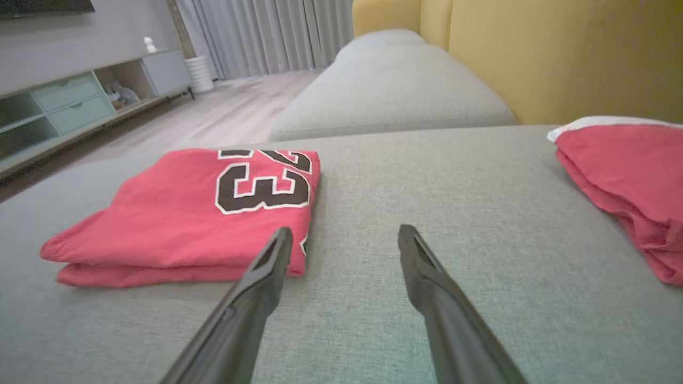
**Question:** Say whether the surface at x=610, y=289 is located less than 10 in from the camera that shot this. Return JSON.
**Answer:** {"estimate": true}

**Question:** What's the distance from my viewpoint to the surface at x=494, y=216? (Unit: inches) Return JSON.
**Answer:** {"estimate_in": 8.0}

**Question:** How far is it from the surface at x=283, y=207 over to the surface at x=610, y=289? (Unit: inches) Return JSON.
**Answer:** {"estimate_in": 8.3}

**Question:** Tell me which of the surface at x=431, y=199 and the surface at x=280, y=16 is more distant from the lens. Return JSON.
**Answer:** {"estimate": "surface at x=280, y=16"}

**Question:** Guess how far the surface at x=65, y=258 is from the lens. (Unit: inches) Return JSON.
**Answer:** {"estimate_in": 7.5}

